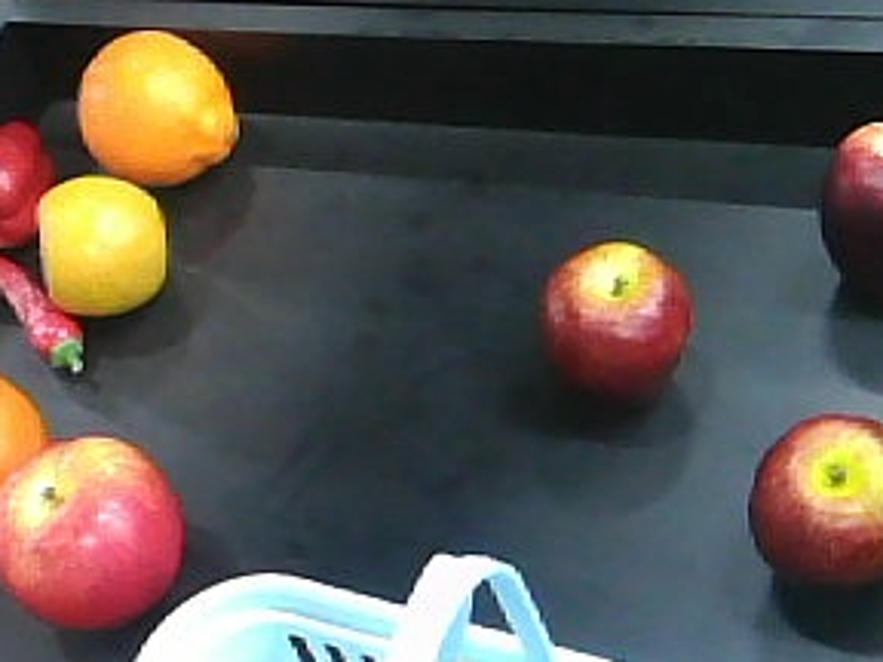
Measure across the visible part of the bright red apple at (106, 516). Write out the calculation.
Actual size ≈ 9.1 cm
Opposite edges: (21, 602), (155, 468)
Size in the image = sqrt((155 - 21)^2 + (602 - 468)^2) = 190 px
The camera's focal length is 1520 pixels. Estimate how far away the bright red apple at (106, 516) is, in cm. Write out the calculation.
Distance = focal length * actual size / size in the image = 1520 * 9.1 / 190 = 72.8 cm
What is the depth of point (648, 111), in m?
0.871
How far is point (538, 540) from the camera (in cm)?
74.5
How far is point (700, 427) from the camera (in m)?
0.757
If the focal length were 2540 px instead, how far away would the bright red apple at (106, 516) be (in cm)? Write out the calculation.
Distance = focal length * actual size / size in the image = 2540 * 9.1 / 190 = 121.7 cm
